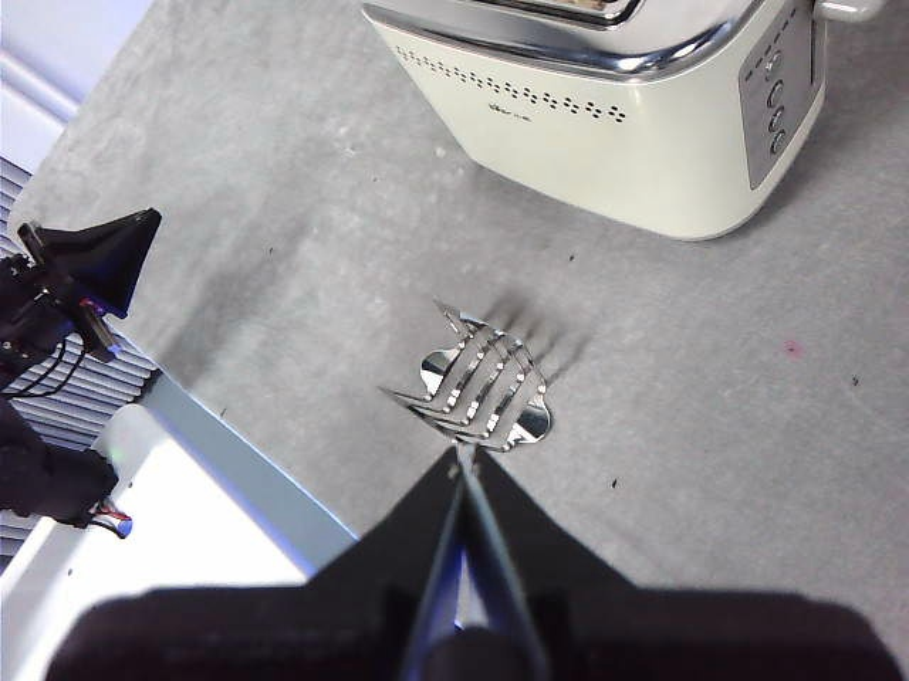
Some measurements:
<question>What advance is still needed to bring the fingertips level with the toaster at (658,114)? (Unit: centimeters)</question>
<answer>Roughly 22cm ahead of the tips.</answer>
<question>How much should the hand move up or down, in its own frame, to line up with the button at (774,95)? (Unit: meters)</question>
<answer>The up/down move of the end effector in its own frame that lines it up with the button at (774,95) is 0.07m up.</answer>
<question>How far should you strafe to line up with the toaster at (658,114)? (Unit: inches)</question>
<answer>Roughly 4in right.</answer>
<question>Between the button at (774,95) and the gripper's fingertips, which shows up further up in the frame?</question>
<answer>In the frame, the button at (774,95) appears further up.</answer>
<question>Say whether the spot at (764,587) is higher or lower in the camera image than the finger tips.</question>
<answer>In the camera image, the spot at (764,587) appears lower than the finger tips.</answer>
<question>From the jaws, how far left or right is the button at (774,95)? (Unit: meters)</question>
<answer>0.16m right to line up with the button at (774,95).</answer>
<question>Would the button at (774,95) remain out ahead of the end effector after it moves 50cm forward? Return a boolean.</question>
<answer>false</answer>
